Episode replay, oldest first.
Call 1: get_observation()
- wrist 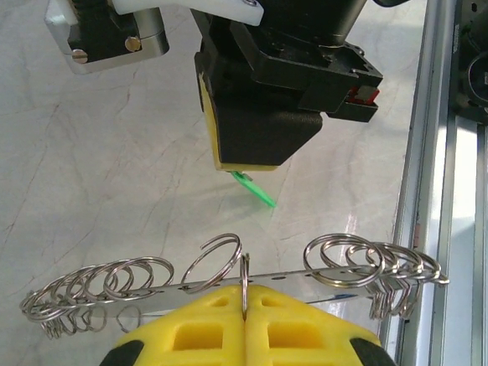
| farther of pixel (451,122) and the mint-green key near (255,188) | Pixel (451,122) |
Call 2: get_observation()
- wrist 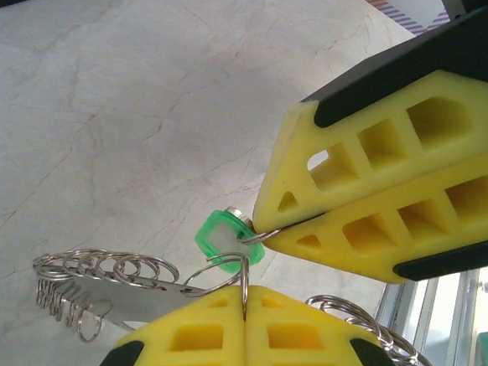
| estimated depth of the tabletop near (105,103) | 10.9 inches |
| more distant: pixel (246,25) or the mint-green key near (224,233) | Pixel (246,25) |
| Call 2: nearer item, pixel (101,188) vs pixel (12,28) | Pixel (101,188) |
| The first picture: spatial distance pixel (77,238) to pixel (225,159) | 4.8 inches |
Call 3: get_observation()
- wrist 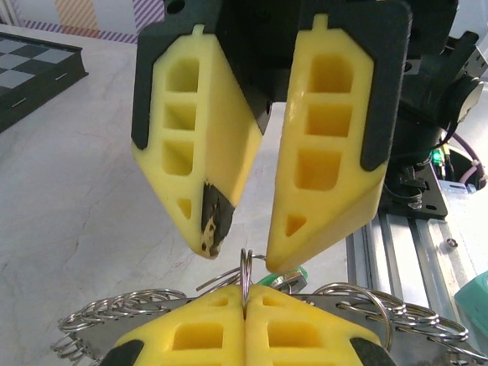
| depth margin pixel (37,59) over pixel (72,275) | 7.5 inches |
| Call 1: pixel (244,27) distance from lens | 4.7 inches |
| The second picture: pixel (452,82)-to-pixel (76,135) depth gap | 7.6 inches |
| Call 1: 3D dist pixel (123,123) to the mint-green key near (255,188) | 4.5 inches |
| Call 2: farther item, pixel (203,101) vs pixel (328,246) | Pixel (203,101) |
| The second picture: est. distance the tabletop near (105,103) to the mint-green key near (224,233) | 8.8 inches |
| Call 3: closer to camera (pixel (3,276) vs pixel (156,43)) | Pixel (156,43) |
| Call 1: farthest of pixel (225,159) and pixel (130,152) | Pixel (130,152) |
